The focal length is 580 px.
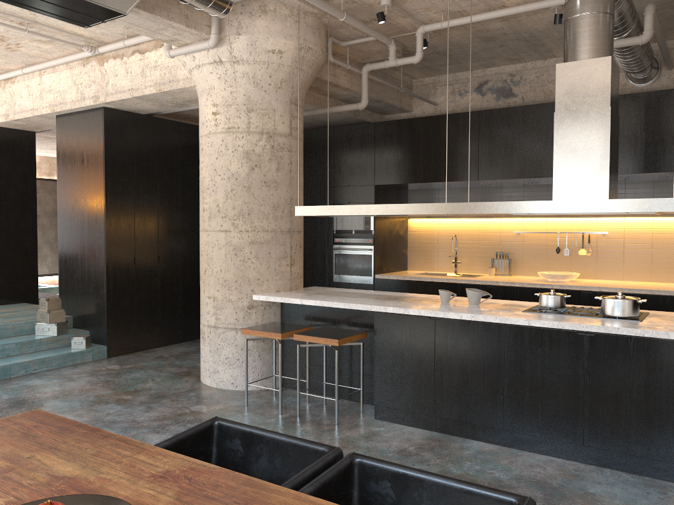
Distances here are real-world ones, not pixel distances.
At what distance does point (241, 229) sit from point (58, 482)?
3.86 metres

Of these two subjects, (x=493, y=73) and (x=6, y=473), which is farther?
(x=493, y=73)

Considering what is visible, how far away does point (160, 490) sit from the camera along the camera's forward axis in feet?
6.05

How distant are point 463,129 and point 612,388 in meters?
4.16

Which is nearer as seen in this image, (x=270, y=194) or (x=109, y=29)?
(x=270, y=194)

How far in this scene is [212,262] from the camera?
18.9ft

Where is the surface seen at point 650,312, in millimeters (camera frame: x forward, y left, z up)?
(4489, -2412, -458)

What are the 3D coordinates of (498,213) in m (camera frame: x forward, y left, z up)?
(4.42, -1.22, 0.30)

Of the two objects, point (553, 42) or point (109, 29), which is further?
point (553, 42)

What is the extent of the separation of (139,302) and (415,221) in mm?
4060

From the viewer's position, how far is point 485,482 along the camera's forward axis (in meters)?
3.65

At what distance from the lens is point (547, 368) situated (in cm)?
404

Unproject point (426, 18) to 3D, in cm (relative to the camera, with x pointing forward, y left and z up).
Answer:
(615, -94, 246)

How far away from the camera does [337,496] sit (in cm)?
209

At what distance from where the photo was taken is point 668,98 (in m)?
5.97

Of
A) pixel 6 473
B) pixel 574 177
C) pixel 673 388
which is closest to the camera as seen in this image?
pixel 6 473

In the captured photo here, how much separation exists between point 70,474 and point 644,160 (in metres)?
6.09

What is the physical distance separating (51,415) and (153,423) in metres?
2.28

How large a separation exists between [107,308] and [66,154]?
80.6 inches

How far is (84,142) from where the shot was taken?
23.5 ft

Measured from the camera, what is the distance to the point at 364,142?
798 cm

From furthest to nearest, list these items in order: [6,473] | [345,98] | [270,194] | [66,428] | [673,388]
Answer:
[345,98] → [270,194] → [673,388] → [66,428] → [6,473]

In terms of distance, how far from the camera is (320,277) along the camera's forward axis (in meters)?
8.47
